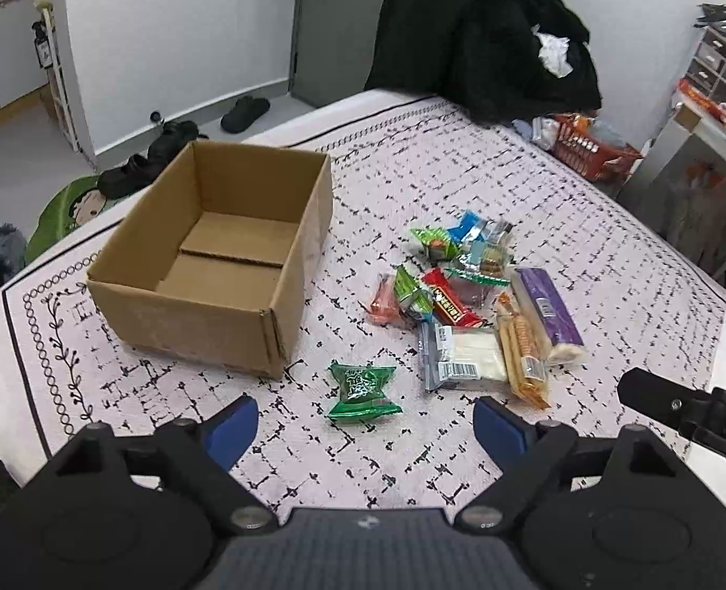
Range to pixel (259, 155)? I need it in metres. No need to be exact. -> 0.36 m or so.
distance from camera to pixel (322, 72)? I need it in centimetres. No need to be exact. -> Estimated at 141 cm.
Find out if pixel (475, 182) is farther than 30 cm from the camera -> Yes
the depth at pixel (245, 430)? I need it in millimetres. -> Pixel (245, 430) sits about 123 mm away.
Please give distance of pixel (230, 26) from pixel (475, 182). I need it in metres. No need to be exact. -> I'd say 1.23 m.
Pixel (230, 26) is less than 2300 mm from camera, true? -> Yes
